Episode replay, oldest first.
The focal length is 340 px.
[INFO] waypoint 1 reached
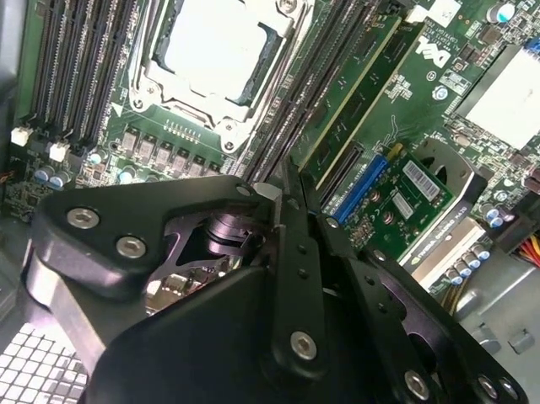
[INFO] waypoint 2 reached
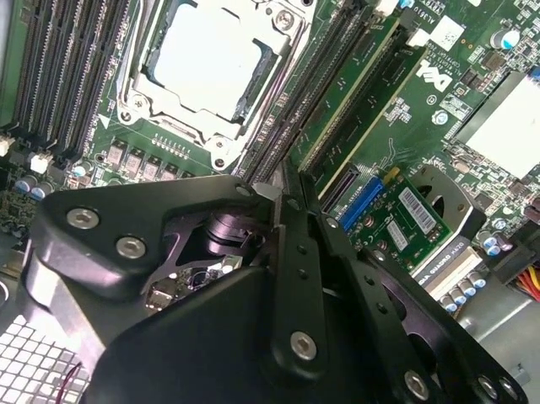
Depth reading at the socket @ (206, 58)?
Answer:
15.9 cm.
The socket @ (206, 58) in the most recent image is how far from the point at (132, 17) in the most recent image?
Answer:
3.9 cm.
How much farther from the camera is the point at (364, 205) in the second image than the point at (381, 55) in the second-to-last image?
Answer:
3.2 cm.
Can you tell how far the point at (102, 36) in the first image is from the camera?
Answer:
16.9 cm.
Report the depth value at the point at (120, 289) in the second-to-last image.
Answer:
6.7 cm.
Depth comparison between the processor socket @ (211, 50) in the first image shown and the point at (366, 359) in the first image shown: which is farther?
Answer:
The processor socket @ (211, 50) in the first image shown.
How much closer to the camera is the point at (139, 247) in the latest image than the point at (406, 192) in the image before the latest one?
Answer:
9.7 cm.
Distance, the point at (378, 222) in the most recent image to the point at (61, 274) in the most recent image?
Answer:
15.0 cm.
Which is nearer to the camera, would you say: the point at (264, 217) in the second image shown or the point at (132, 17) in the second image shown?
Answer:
The point at (264, 217) in the second image shown.
